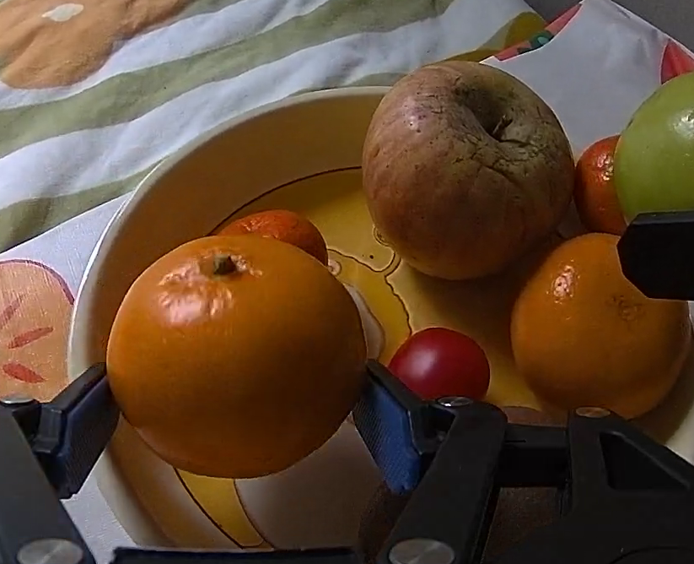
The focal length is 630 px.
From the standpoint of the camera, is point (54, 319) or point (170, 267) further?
point (54, 319)

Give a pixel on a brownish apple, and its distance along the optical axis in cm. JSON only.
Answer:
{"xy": [469, 170], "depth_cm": 17.3}

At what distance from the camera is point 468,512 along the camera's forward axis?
7.5cm

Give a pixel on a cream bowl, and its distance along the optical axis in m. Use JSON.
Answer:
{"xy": [113, 230], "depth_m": 0.187}

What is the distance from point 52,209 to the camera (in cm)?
46.1

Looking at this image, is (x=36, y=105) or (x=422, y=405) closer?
(x=422, y=405)

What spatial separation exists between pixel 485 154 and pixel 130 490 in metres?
0.131

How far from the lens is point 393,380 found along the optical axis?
0.429 ft

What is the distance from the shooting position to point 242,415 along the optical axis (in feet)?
0.388

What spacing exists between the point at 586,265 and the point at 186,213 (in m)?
0.131

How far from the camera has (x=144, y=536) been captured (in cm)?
13.7

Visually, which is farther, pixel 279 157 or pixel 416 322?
pixel 279 157

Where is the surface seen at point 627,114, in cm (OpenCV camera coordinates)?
(14.5, -8.0, 28.8)

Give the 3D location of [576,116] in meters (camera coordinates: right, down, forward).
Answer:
(0.115, -0.077, 0.287)

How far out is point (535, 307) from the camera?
17.5cm

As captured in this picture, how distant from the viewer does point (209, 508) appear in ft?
0.549

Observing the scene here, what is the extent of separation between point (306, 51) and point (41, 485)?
566 mm

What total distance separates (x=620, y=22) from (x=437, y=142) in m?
0.204

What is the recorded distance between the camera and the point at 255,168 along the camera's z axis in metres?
0.226

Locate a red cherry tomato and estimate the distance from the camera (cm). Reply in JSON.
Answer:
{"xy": [439, 360], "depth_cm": 17.4}
